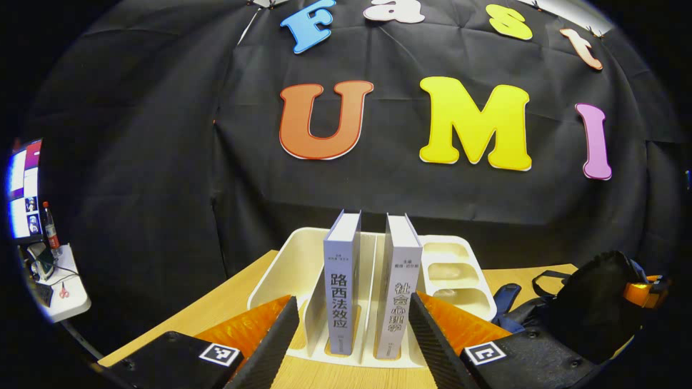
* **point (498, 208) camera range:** 53cm.
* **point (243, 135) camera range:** 68cm.
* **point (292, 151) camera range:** 66cm.
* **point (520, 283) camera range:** 45cm.
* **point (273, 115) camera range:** 66cm.
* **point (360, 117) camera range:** 62cm.
